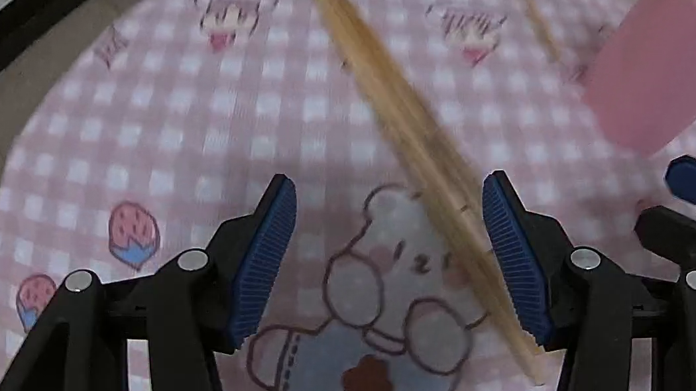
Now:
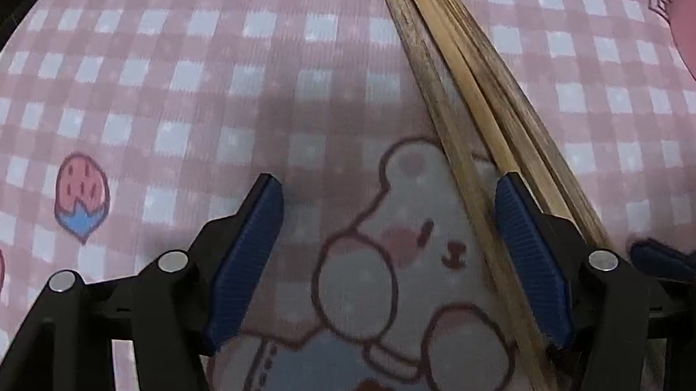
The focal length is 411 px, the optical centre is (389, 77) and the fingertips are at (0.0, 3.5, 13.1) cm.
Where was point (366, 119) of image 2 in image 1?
[352, 173]
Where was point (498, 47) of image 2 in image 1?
[443, 119]
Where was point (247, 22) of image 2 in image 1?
[258, 103]
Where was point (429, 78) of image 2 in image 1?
[396, 142]
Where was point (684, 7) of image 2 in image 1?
[596, 73]
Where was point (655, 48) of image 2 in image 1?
[567, 111]
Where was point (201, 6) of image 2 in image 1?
[220, 89]
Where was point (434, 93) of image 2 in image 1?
[400, 152]
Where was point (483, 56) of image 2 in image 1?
[433, 126]
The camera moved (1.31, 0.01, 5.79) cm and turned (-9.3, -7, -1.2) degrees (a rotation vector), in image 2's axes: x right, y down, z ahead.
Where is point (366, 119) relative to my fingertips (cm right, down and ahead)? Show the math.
Match in image 1: (352, 173)
Lens distortion: small
With the camera's turn undone = (352, 173) rotated by (9.3, 7, 1.2) degrees = (401, 104)
Parallax in x = 401 - 366 = 35 px
Pixels from centre = 401 - 389 = 12 px
Depth = (focal length * move right - pixels from centre * move ahead) / parallax = (411 * 1.31 - 12 * 5.79) / 35 = (538.41 - 69.48) / 35 = 468.93 / 35 = 13.4 cm
Right of the camera = (x - centre x) * depth / focal length = (366 - 389) * 13.4 / 411 = -0.7 cm
Down from the camera = (y - centre y) * depth / focal length = (119 - 77) * 13.4 / 411 = 1.4 cm
Offset = (right, down, depth) - fingertips = (-0.7, 1.4, 13.4) - (0.0, 3.5, 13.1) = (-0.7, -2.1, 0.3) cm
Is that point where the fingertips would close? no
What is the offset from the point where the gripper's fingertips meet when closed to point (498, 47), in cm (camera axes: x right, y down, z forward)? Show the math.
Match in image 1: (443, 119)
Lens distortion: small
With the camera's turn undone = (443, 119) rotated by (9.3, 7, 1.2) degrees = (495, 54)
Parallax in y = 54 - 47 = 7 px, too small to triangulate
Depth ≈ 15.4 cm
Right of the camera = (x - centre x) * depth / focal length = (498 - 389) * 15.4 / 411 = 4.1 cm
Down from the camera = (y - centre y) * depth / focal length = (47 - 77) * 15.4 / 411 = -1.1 cm
Offset = (right, down, depth) - fingertips = (4.1, -1.1, 15.4) - (0.0, 3.5, 13.1) = (4.1, -4.6, 2.3) cm
Is that point where the fingertips would close? no
